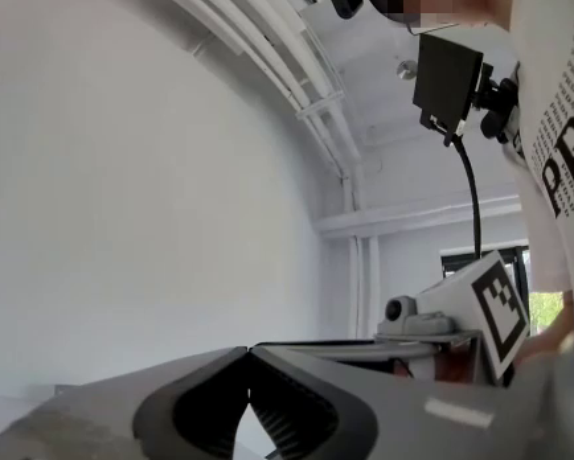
Input: What's the distance between the spot at pixel (89, 164) and the spot at pixel (384, 85)?
(A) 8.5 ft
(B) 4.3 ft
Output: A
Input: Could you estimate how far the spot at pixel (337, 221) is from the camera?
(A) 3.2 ft
(B) 1.5 ft
(C) 6.9 ft
(D) 0.7 ft
Output: C
Input: Figure out whether the spot at pixel (381, 148) or the spot at pixel (89, 164) is nearer the camera.
(A) the spot at pixel (89, 164)
(B) the spot at pixel (381, 148)
Output: A
Input: Please tell me the depth of the spot at pixel (310, 259) as seen from the camera.
(A) 2.9 ft
(B) 13.7 ft
(C) 1.4 ft
(D) 6.4 ft
Output: D
